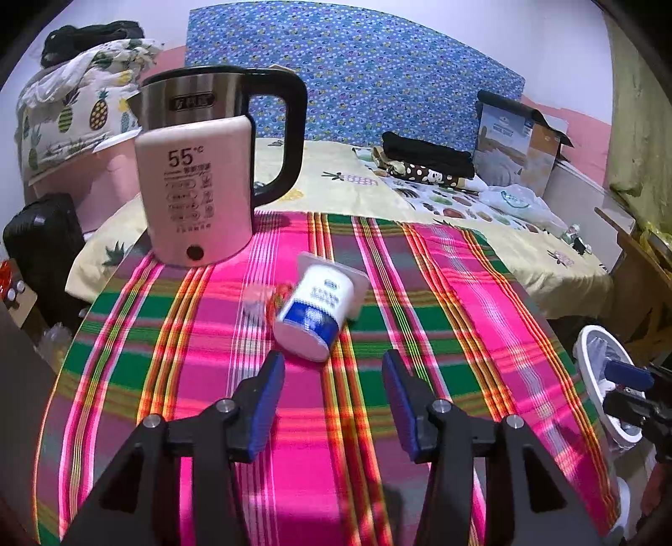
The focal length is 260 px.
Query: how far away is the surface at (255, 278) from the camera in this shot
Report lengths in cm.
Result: That's 26.4 centimetres.
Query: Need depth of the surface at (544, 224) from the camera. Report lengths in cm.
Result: Estimated at 86.4 centimetres.
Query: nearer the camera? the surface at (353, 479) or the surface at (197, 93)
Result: The surface at (353, 479), by the look of it.
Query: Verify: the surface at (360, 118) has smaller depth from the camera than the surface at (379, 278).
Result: No.
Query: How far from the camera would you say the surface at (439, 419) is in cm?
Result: About 6.9 centimetres from the camera.
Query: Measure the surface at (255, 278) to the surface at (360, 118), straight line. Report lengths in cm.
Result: I get 121.6 centimetres.
